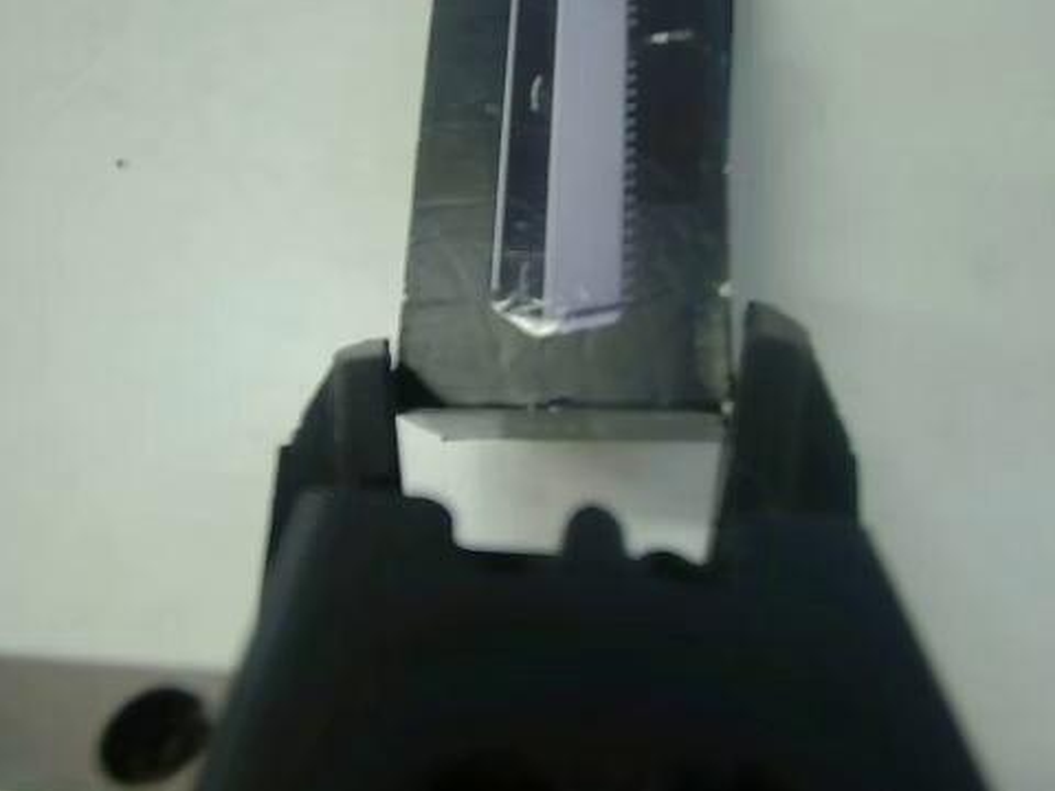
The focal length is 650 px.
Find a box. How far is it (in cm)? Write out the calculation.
Location: (568, 295)
Endpoints: (420, 146), (725, 149)
Apparent span = sqrt((725 - 420)**2 + (149 - 146)**2) = 305 px
True span ~ 5.3 cm
Depth = focal length * true span / apparent span = 650 * 5.3 / 305 = 11.3 cm
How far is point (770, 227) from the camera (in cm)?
14.6
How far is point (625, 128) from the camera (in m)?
0.109
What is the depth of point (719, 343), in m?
0.097
